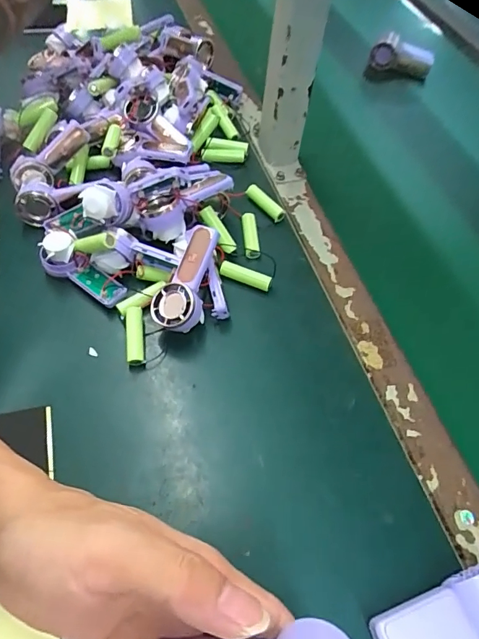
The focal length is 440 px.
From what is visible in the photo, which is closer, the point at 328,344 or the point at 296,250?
the point at 328,344

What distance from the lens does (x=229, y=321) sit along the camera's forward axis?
15.99 inches

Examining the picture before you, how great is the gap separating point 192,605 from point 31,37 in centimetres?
79.4

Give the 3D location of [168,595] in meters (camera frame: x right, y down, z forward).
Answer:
(-0.026, 0.101, 0.161)

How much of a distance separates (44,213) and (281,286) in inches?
9.97

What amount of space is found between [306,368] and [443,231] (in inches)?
13.74

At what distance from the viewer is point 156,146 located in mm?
496

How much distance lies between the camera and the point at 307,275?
44.4cm

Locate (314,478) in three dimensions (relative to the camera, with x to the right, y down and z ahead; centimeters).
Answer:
(5.7, 12.1, 33.5)

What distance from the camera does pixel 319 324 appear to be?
16.29 inches

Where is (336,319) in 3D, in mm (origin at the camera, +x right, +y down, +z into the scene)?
(91, 0, 415)

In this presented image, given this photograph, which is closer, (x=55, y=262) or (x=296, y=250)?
(x=55, y=262)

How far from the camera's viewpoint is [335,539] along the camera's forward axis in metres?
0.316

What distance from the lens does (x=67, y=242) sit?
0.406 meters

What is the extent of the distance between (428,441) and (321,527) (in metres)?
0.111

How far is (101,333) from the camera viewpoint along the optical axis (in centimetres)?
39.3

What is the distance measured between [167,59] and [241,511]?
0.593 m

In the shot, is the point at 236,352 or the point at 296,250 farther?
the point at 296,250

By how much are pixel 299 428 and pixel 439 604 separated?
0.143m

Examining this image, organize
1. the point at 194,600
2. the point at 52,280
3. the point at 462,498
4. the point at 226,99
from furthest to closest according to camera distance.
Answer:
the point at 226,99 → the point at 52,280 → the point at 462,498 → the point at 194,600

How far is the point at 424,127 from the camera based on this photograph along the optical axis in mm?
649

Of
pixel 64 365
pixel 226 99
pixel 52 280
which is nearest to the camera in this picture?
pixel 64 365

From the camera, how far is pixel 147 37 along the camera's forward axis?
57.5cm
